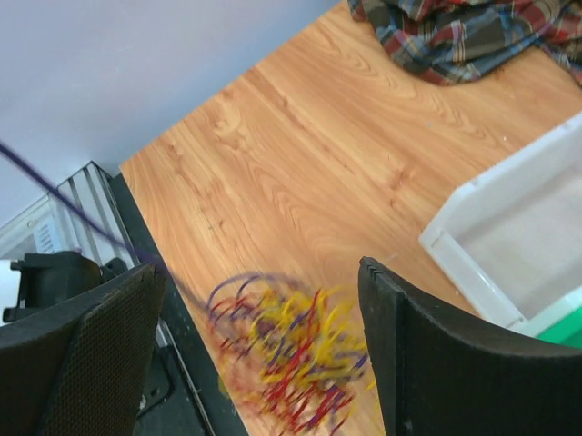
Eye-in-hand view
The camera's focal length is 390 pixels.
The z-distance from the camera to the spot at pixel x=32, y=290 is 13 in.
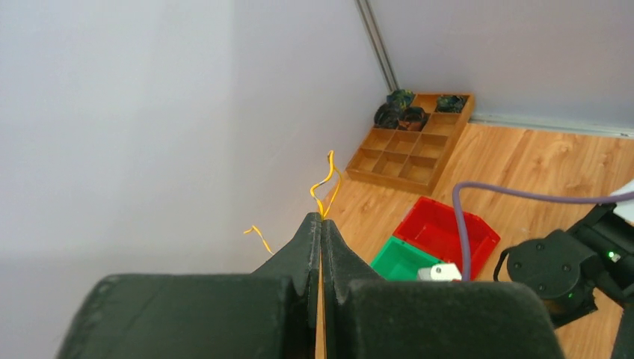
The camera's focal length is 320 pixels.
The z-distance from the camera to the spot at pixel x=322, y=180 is 38 in.
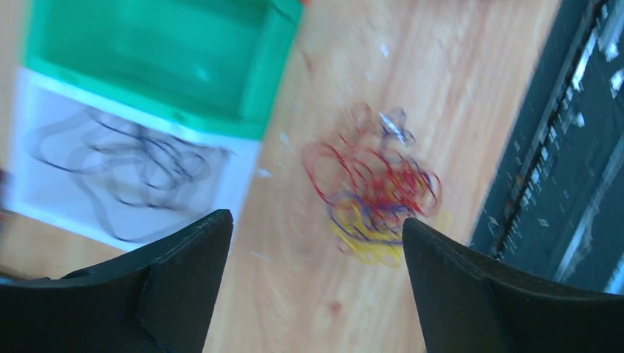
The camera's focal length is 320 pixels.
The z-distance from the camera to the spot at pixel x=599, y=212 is 12 in.
